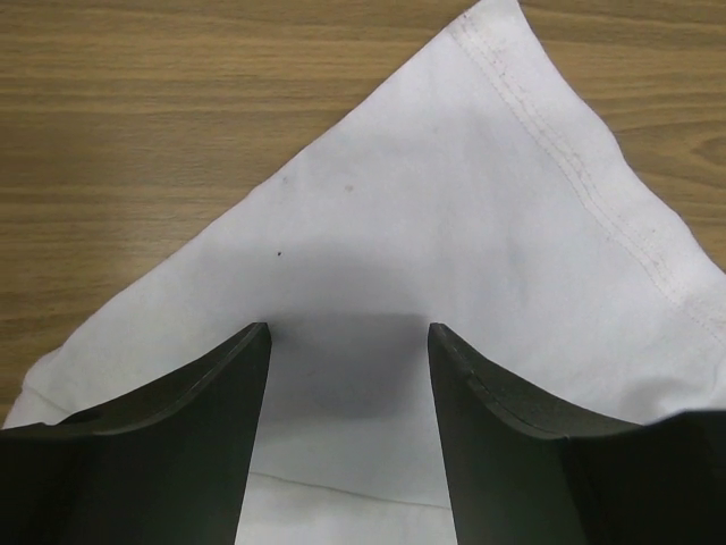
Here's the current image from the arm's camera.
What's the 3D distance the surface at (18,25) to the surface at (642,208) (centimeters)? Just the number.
21.6
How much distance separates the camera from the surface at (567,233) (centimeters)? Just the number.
15.8
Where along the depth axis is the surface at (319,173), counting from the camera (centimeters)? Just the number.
14.8
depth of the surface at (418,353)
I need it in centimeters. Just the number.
15.7
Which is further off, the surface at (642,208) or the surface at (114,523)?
surface at (642,208)
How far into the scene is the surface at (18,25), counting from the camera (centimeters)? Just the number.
13.6
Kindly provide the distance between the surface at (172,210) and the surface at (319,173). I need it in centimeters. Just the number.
5.0
